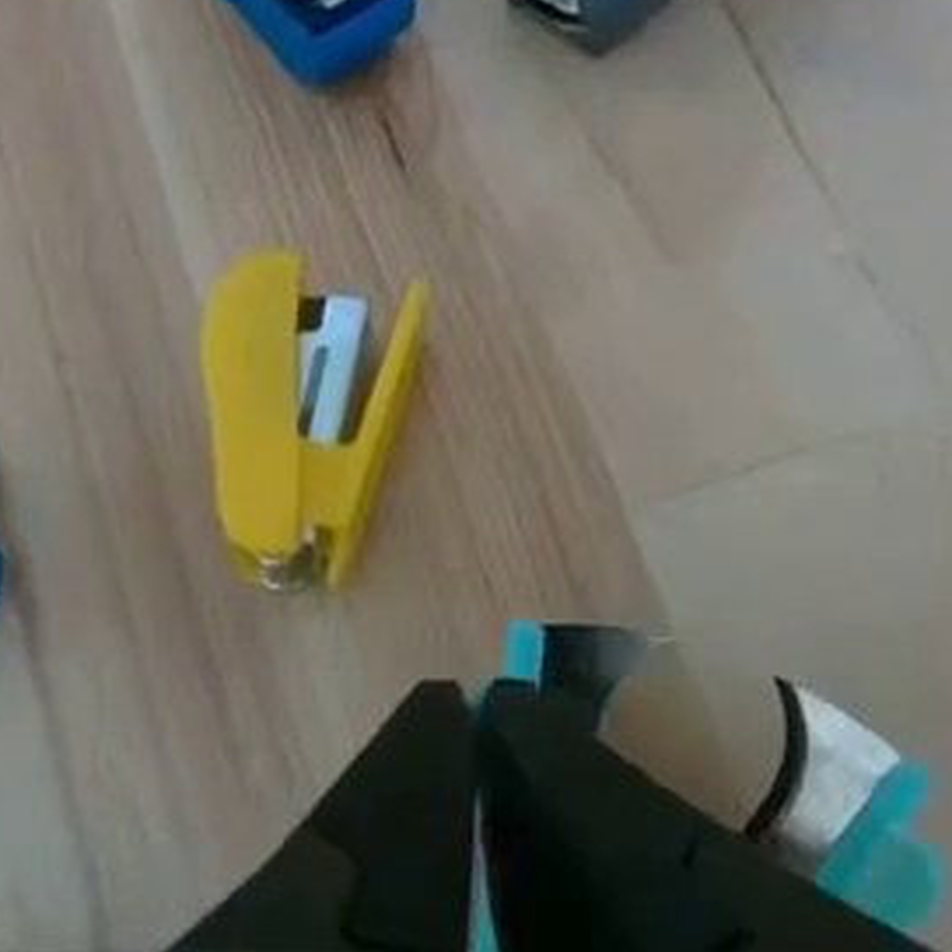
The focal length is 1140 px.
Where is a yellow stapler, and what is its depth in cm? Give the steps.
Pixel: (285, 334)
Edges: (212, 403), (389, 447)
Span in pixels = √((389 - 212)² + (447 - 403)²) = 182 px
Real span ≈ 2.2 cm
Depth = focal length · real span / span in pixels = 1140 · 2.2 / 182 = 13.8 cm
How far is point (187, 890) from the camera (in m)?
0.13
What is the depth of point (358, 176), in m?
0.16
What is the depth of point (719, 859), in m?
0.07
